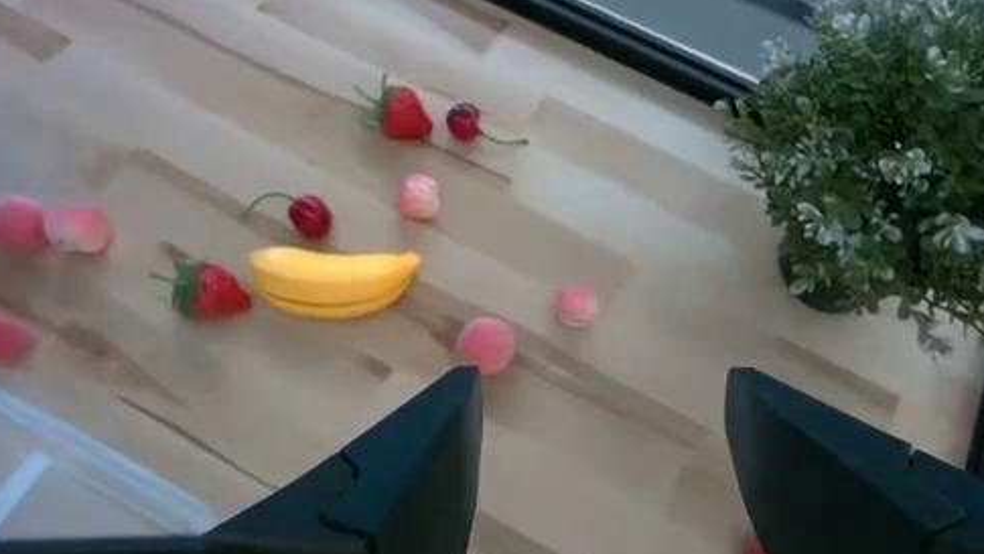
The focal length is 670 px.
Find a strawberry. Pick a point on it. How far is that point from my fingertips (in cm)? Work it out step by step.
Where the fingertips would meet: at (622, 396), depth ≈ 10.9 cm
Strawberry: at (207, 297), depth ≈ 36.0 cm
Forward = object depth − fingertip depth = 36.0 − 10.9 = 25.1 cm
Right of the fingertips ≈ -20.2 cm
Down from the fingertips ≈ -1.1 cm
Distance = √(forward² + right² + down²) = √(25.1² + (-20.2)² + (-1.1)²) = 32.2 cm
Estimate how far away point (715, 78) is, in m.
0.47
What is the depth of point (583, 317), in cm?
39.1
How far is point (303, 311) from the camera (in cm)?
37.2
